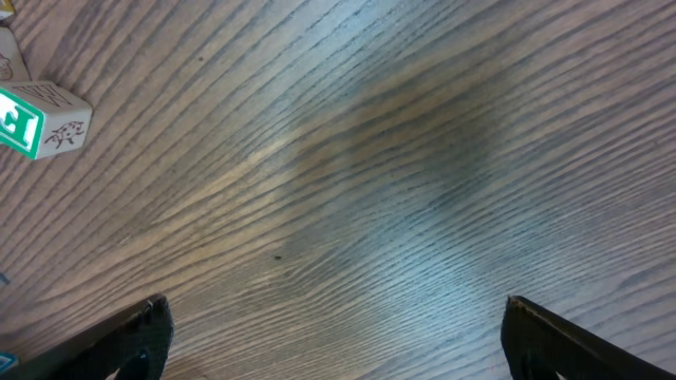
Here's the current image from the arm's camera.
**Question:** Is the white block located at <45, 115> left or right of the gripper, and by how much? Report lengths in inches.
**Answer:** About 5.8 in to the left, I think.

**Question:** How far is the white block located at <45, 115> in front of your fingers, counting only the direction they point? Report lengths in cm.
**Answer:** It's 9.9 cm.

